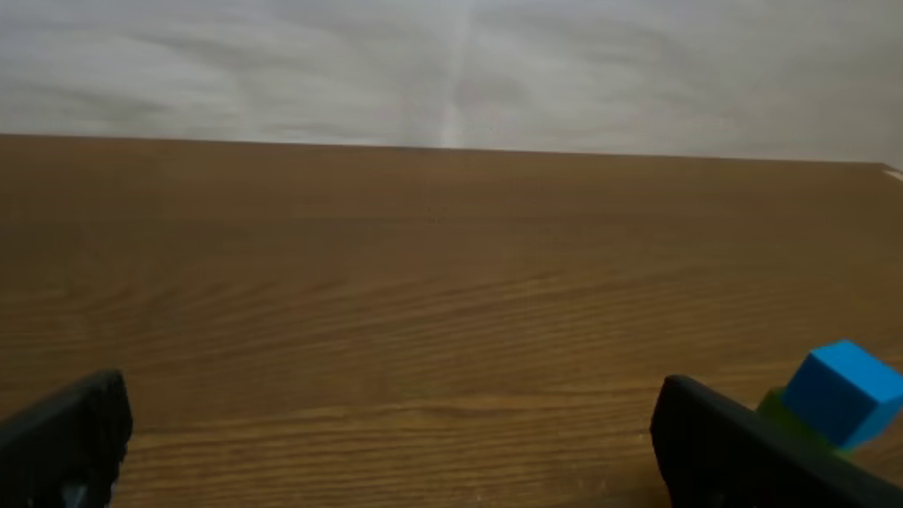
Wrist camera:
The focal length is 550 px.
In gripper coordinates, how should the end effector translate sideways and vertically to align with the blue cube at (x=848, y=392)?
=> right by 7.4 inches / down by 3.8 inches
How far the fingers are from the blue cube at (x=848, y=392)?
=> approximately 9.4 inches
